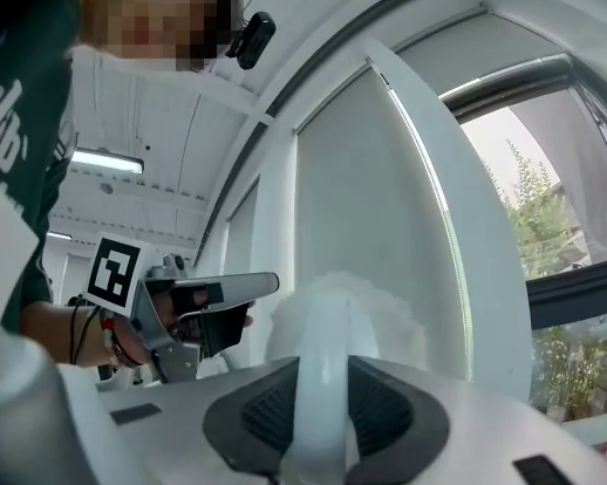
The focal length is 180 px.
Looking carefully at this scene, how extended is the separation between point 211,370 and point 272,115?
2273 mm

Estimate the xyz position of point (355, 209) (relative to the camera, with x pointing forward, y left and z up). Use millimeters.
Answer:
(698, -208, 139)

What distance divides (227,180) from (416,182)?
7.684 feet

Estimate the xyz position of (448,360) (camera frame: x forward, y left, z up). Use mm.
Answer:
(294, -358, -291)

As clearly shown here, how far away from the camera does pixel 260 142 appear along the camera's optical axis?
163.7 centimetres

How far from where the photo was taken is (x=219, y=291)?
163mm

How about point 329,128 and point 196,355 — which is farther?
point 329,128

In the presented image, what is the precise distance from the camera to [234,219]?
93.89 inches

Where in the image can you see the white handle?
[320,412]

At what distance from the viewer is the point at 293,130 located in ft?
4.61

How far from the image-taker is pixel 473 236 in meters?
0.20

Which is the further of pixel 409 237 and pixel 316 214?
pixel 316 214

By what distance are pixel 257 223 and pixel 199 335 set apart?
1014 mm

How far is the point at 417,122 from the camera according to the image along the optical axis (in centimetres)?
33.4

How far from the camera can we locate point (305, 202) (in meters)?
1.04

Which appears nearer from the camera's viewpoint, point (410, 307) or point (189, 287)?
point (189, 287)

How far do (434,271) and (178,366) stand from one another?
0.55 metres

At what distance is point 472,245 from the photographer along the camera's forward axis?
0.667 feet
